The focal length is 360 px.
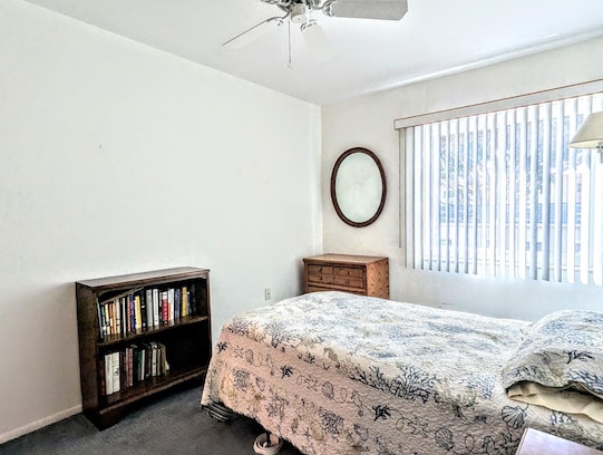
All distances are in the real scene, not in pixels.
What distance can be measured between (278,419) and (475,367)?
1005mm

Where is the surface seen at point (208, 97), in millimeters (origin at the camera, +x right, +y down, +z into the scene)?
(-799, -1126, 3187)

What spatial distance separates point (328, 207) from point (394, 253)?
0.98 meters

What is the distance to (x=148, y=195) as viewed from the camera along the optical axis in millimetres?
2801

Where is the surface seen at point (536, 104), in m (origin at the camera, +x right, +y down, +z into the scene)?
(1.84, -0.96, 2.76)

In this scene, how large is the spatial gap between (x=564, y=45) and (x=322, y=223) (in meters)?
2.75

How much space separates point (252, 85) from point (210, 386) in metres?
2.70

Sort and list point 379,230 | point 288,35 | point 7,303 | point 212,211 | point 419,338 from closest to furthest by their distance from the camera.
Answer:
point 419,338 → point 7,303 → point 288,35 → point 212,211 → point 379,230

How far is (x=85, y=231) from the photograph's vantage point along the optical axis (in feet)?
8.11

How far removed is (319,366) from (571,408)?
971 mm

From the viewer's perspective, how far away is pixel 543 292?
2.85 m

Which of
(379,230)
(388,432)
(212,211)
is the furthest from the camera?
(379,230)

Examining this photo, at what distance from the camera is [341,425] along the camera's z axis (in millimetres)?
1575

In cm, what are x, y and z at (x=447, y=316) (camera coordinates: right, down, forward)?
(89, 54, 216)

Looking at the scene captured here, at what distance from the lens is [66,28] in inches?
93.9

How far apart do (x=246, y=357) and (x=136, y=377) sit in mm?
997

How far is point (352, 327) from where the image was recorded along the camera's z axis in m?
2.02

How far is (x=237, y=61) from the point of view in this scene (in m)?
3.05

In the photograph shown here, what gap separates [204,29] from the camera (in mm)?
2502

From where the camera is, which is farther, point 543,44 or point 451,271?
point 451,271

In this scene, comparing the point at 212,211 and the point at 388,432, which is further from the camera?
the point at 212,211

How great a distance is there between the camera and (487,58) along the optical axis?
2.94 m

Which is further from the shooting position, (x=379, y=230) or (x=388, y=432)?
(x=379, y=230)
